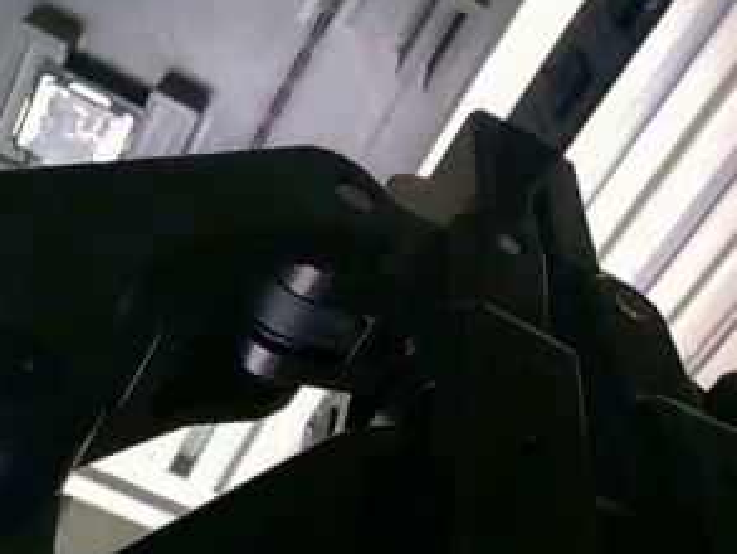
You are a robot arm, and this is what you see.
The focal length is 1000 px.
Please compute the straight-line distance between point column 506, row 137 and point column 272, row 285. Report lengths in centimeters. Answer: ~5.4 centimeters.
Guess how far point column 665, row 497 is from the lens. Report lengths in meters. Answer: ~0.087 meters.
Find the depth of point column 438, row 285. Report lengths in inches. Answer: ~4.2 inches.
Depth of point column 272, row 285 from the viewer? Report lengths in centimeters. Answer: ~10.5 centimeters.
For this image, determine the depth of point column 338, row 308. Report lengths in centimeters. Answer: ~10.8 centimeters.
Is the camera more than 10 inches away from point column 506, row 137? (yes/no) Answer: No.
